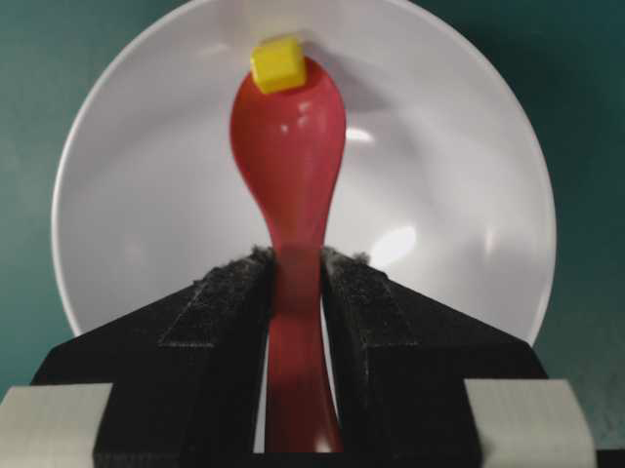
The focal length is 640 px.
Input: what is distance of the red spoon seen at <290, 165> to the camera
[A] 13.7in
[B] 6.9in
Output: [B] 6.9in
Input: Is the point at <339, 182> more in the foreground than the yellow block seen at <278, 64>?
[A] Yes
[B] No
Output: [B] No
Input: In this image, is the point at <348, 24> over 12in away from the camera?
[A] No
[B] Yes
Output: [A] No
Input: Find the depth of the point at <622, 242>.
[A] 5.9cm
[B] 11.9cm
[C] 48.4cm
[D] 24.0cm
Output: [D] 24.0cm
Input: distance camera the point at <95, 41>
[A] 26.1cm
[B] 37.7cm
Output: [A] 26.1cm
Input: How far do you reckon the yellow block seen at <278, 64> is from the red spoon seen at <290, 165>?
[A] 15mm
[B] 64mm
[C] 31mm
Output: [C] 31mm
